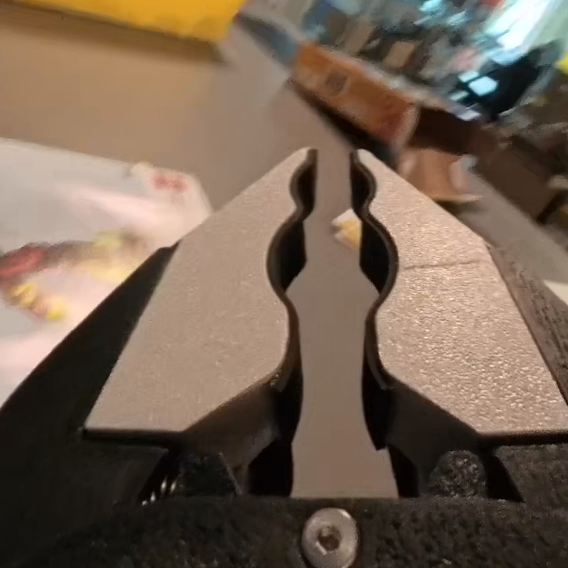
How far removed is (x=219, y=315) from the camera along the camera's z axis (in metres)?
0.09

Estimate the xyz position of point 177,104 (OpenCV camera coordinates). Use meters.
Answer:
(-0.074, -0.129, 0.338)

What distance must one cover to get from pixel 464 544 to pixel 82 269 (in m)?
0.18

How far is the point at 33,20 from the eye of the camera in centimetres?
32.8

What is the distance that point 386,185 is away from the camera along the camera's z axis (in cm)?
11.1

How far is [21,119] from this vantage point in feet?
0.82

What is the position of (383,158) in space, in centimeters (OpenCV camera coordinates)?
(9.9, -12.7, 46.0)

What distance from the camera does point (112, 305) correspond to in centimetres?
8.9

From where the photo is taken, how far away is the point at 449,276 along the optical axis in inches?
3.45

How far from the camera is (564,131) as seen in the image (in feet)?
8.01

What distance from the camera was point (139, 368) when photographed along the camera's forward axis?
79 mm

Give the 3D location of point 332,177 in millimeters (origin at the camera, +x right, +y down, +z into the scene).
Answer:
(39, -87, 371)

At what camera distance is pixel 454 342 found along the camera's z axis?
77 mm
